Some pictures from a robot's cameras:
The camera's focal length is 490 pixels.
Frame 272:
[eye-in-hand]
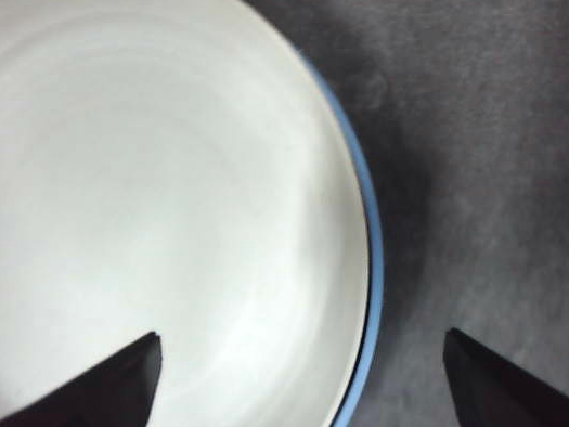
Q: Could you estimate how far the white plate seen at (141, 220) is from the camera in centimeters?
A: 20.4cm
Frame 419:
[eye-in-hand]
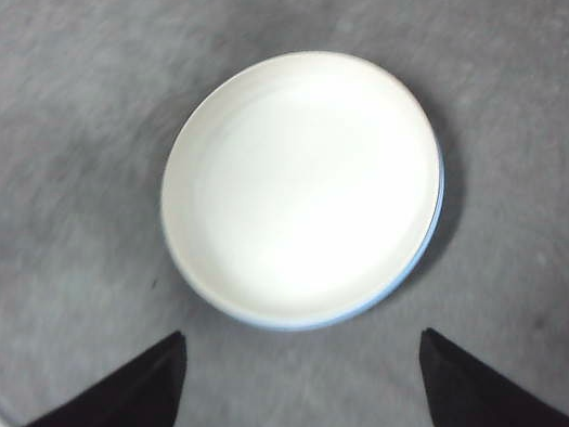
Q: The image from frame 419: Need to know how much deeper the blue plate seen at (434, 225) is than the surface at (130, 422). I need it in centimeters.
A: 21.0cm
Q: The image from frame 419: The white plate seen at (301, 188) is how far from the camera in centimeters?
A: 36.7cm
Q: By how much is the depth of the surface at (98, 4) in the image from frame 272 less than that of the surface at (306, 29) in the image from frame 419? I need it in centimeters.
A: 23.4cm
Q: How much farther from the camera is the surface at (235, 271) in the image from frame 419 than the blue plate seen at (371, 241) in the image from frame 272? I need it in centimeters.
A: 21.1cm
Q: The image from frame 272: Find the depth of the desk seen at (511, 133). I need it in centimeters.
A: 16.0cm
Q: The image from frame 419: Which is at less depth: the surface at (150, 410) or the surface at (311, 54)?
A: the surface at (150, 410)
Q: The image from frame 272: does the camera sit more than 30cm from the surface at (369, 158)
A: no
